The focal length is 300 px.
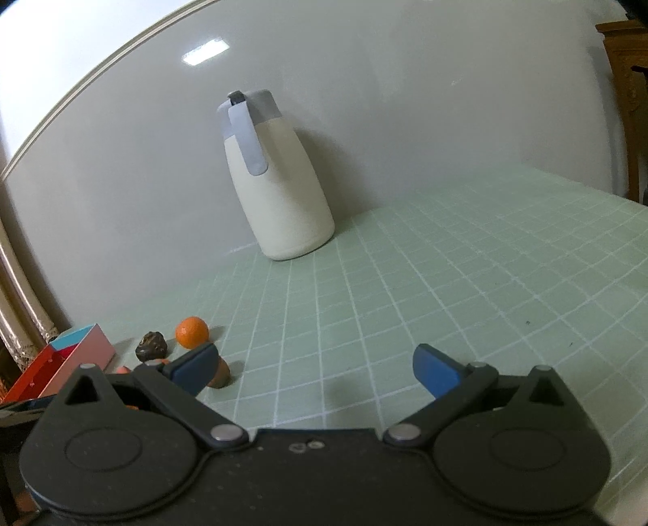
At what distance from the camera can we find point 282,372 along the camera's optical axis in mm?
237

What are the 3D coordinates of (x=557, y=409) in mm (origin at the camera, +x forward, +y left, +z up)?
(52, -60, -34)

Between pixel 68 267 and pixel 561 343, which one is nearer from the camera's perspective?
pixel 561 343

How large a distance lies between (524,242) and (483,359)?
16.9cm

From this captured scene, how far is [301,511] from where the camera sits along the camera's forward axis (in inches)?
1.44

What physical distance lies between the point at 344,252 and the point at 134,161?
1.564ft

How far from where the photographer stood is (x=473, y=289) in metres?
0.236

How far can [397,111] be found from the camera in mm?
476

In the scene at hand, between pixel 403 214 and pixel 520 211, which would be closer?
pixel 520 211

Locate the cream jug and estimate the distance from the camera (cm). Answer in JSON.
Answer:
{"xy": [280, 182], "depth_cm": 40.4}

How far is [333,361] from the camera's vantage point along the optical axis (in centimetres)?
23.0

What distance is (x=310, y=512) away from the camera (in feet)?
0.120

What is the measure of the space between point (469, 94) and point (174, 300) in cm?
67.8

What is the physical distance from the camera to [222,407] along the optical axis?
0.725 feet

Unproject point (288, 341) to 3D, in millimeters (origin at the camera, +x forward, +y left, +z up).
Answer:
(275, 25, -62)

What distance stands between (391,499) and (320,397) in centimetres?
16.8

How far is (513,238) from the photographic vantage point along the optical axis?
0.905ft

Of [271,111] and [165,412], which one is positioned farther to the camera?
[271,111]
